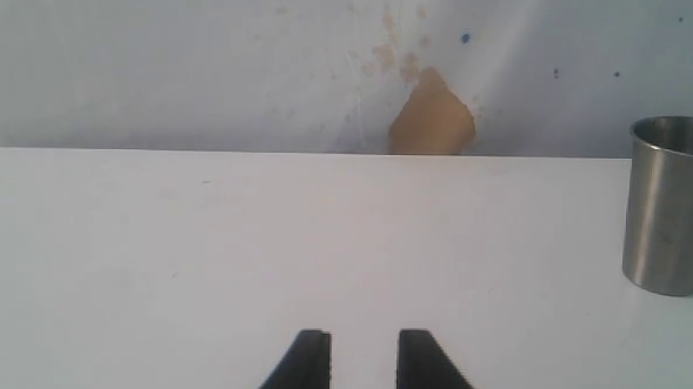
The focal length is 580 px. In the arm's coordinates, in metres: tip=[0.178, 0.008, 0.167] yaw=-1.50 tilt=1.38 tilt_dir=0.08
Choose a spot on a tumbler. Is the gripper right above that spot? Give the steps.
Tumbler: at (675, 203)
Spot straight below the gripper: below the image
Error right in the image ≈ 0.225 m
Error up in the image ≈ 0.269 m
Image right, in the arm's axes = (cos(yaw), sin(yaw)) = (cos(-1.50), sin(-1.50)) = (0.071, -0.997)
Image up, in the arm's axes = (-sin(yaw), cos(yaw)) = (0.997, 0.071)
Move = error right × image right + error up × image up = 0.225 × (0.071, -0.997) + 0.269 × (0.997, 0.071) = (0.284, -0.205) m
Target = tip + move = (0.178, 0.008) + (0.284, -0.205) = (0.462, -0.197) m
Distance to move = √(0.284² + (-0.205)²) = 0.350 m
Lined up (within 0.02 m)? 0.350 ≥ 0.02, so no
